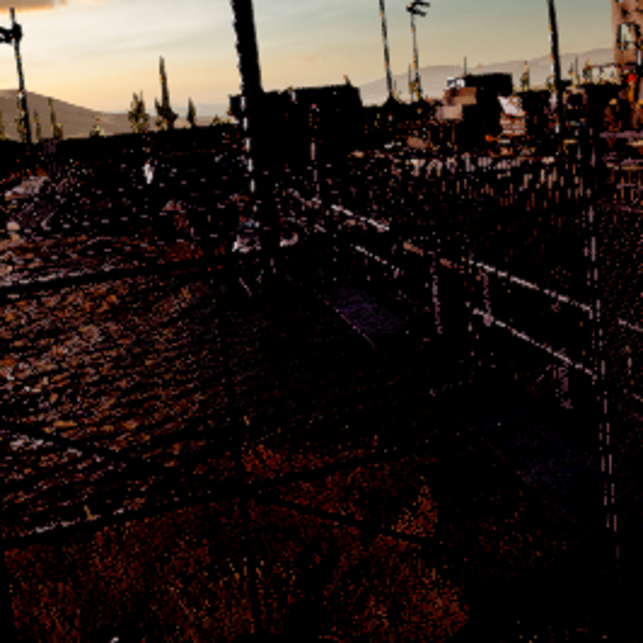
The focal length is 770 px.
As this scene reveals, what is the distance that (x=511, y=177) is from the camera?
32.5 m

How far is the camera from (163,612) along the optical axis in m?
5.08

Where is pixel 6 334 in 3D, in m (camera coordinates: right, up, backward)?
(-4.68, 0.04, -13.31)

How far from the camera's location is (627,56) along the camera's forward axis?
190 feet

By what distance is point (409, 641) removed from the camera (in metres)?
4.40

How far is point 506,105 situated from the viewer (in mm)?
33204

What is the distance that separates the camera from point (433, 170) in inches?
1631

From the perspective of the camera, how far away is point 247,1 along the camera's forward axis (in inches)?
486

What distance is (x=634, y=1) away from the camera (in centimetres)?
5524

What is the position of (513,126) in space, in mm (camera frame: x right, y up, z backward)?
(8736, 8918, -33089)

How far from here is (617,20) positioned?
58.0 meters

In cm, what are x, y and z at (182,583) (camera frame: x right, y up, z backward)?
(-74, -145, -525)
